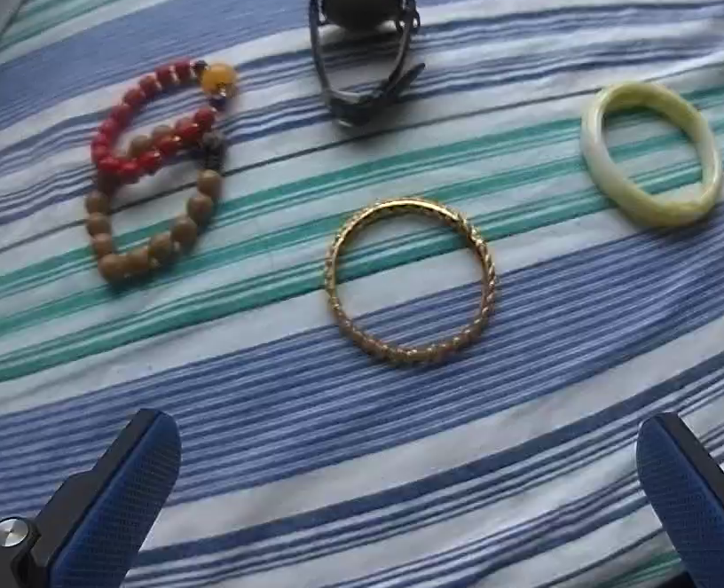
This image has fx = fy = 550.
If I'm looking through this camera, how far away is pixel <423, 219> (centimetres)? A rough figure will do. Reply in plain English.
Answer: The distance between the lens and pixel <423, 219> is 22 centimetres.
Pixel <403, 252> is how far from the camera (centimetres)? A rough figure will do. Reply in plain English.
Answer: Looking through the camera, pixel <403, 252> is about 21 centimetres away.
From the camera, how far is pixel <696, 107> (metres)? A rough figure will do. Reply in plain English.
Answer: The estimated depth of pixel <696, 107> from the camera is 0.23 metres.
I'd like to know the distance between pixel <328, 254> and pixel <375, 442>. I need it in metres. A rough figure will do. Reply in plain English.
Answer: The straight-line distance between pixel <328, 254> and pixel <375, 442> is 0.07 metres.
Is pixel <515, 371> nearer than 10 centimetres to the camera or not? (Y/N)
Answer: N.
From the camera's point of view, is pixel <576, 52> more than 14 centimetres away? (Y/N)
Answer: Y.
